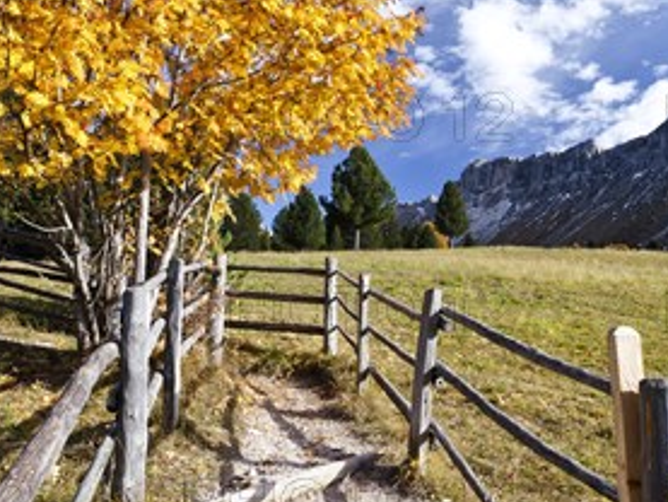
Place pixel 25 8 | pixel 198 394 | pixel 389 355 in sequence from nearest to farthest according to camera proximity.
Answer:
pixel 25 8
pixel 198 394
pixel 389 355

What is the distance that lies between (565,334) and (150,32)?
11318 millimetres

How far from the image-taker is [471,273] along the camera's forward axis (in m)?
24.9

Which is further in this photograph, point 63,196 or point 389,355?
point 389,355

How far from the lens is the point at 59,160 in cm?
764

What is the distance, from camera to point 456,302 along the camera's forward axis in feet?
63.4

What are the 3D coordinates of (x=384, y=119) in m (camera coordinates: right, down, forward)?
(0.66, -1.68, 8.91)

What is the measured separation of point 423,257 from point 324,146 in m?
24.7

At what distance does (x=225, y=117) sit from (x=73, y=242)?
2621mm

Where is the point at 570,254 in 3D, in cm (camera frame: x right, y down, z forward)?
(1214, 18, 3530)

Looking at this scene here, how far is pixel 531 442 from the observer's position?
5449mm

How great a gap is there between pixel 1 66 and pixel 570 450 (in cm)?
704

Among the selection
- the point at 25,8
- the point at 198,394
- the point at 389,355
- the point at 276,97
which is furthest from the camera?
the point at 389,355

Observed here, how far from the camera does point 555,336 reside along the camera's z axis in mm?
14798

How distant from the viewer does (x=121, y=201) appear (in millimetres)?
8985

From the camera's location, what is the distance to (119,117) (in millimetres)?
7158

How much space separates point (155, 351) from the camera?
30.9 feet

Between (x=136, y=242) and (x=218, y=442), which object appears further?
(x=136, y=242)

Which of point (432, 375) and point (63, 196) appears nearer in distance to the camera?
point (432, 375)

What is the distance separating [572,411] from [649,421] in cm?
679

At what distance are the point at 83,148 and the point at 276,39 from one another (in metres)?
2.25

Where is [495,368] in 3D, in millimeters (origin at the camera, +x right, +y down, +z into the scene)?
(2779, 1972, 12058)

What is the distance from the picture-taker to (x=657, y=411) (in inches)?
127
